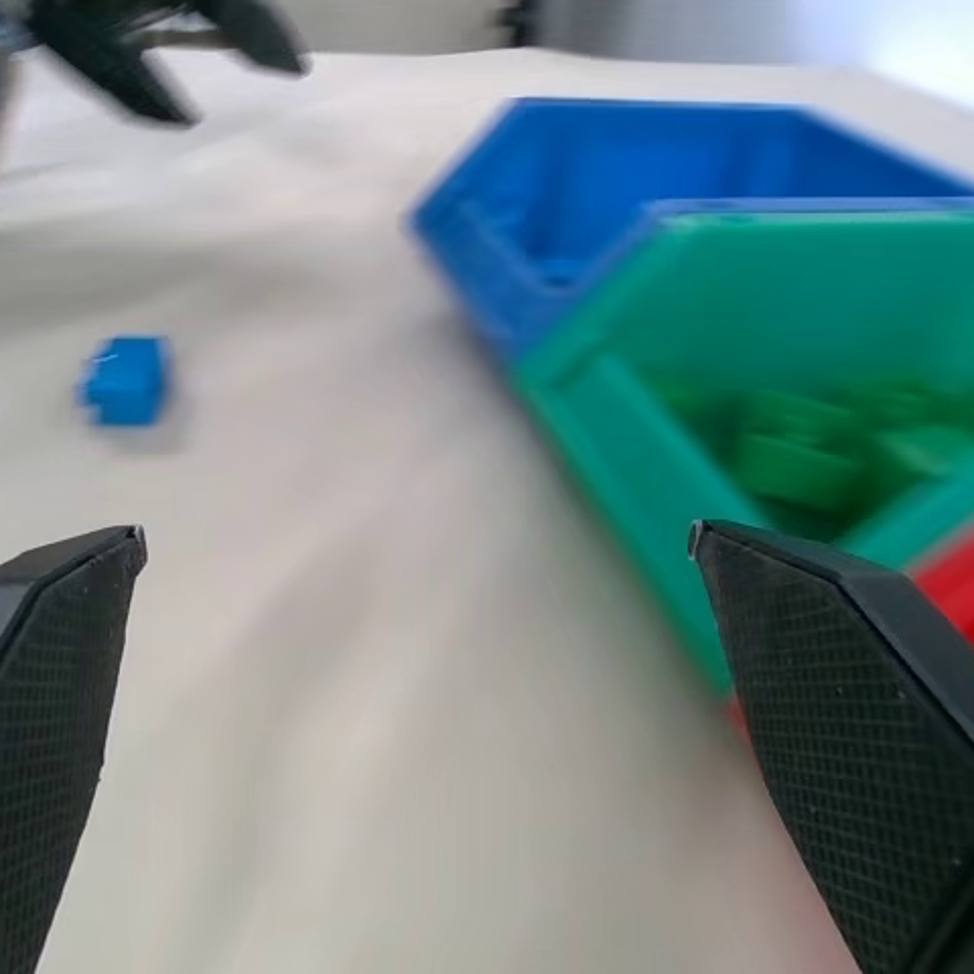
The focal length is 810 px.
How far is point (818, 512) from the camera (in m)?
0.242
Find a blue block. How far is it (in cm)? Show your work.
Position in the image: (126, 378)
Edge pixels: (123, 337), (123, 427)
Size in the image = 427 − 337 = 90 px
Real size ≈ 3.0 cm
Distance from the camera = focal length × real size ÷ size in the image = 810 × 3.0 ÷ 90 = 27.0 cm
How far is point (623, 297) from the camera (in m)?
0.231
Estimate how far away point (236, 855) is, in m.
0.163
